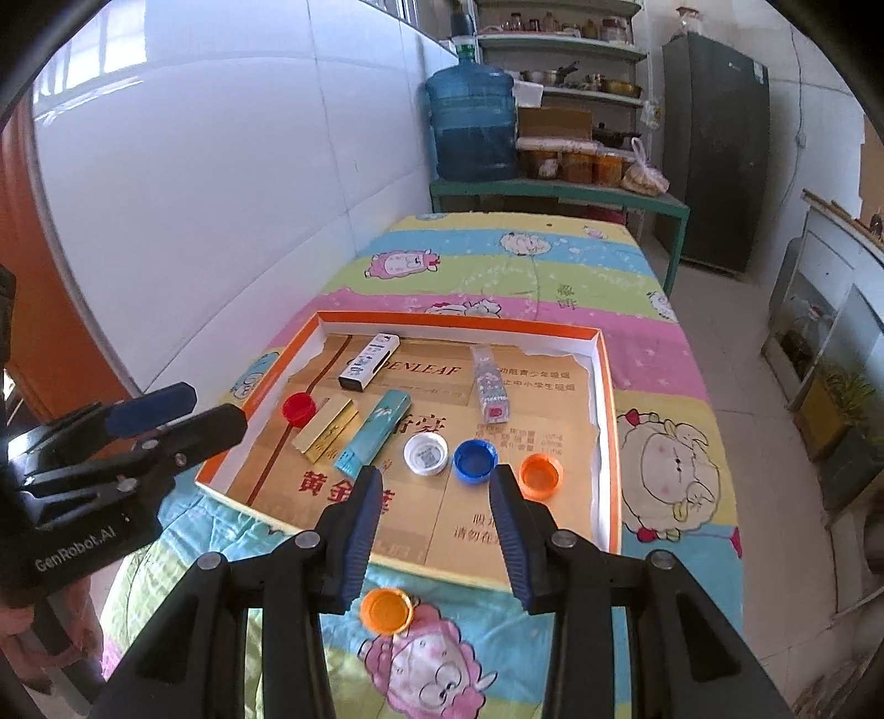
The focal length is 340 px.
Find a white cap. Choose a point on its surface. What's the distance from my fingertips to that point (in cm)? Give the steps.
Where the fingertips would meet: at (441, 480), depth: about 12.9 cm
White cap: at (425, 454), depth: about 24.2 cm
Ahead = object depth - fingertip depth = 24.2 - 12.9 = 11.3 cm
Right of the fingertips: about -1.0 cm
Down from the fingertips: about 1.2 cm
Distance = sqrt(ahead^2 + right^2 + down^2) = sqrt(11.3^2 + (-1.0)^2 + 1.2^2) = 11.4 cm
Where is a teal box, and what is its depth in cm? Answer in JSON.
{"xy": [375, 432], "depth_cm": 25.4}
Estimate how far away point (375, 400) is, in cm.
28.8
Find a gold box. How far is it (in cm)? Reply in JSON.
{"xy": [326, 429], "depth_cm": 25.7}
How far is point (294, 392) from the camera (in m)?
0.307
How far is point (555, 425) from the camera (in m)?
0.252
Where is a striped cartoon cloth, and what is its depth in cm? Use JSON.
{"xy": [525, 266], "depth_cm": 45.9}
